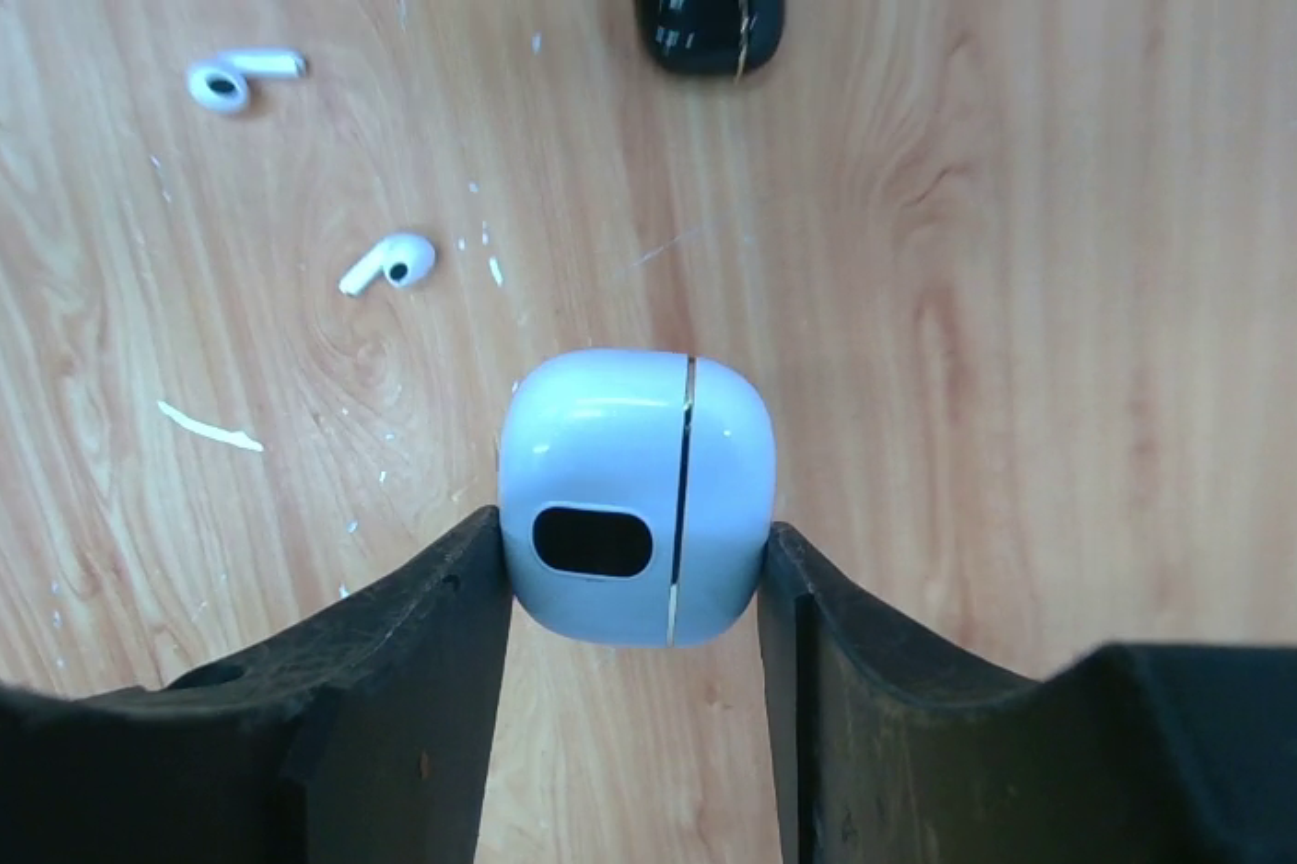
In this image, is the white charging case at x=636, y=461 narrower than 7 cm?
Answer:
yes
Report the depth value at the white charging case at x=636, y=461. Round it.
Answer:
Estimated at 12 cm.
